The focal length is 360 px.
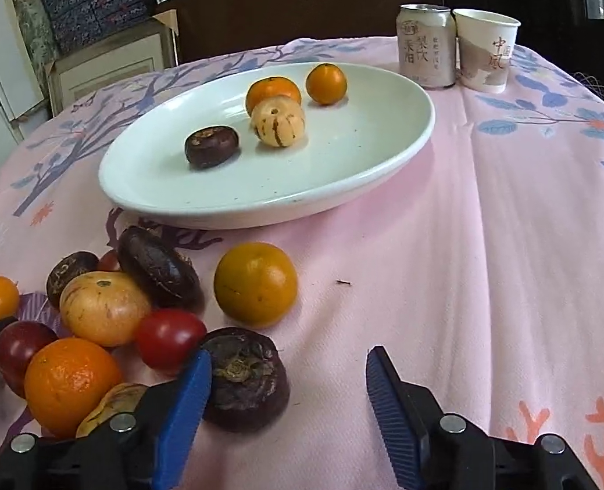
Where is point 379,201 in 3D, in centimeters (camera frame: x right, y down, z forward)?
(4.7, -2.7, 21.4)

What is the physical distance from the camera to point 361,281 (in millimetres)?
172

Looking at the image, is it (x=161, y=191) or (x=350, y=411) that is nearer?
(x=350, y=411)

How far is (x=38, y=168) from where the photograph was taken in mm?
374

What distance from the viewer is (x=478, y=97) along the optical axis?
312 mm

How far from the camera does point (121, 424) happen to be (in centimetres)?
6.9

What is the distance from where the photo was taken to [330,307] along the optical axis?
16.4cm

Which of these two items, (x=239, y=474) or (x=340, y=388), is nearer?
(x=239, y=474)

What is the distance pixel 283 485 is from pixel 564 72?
54.9cm

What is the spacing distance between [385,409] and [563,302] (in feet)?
0.370

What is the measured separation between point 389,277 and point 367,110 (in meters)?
0.179

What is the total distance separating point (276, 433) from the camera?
12.3 centimetres

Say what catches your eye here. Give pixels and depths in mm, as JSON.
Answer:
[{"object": "wrinkled dark fruit", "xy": [246, 379], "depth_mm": 122}]

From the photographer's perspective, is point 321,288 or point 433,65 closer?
point 321,288

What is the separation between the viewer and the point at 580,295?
135mm

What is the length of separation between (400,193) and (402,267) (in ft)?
0.208

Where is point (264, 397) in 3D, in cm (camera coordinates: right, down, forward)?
(-1.3, 5.5, 12.0)

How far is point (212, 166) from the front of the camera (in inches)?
10.13
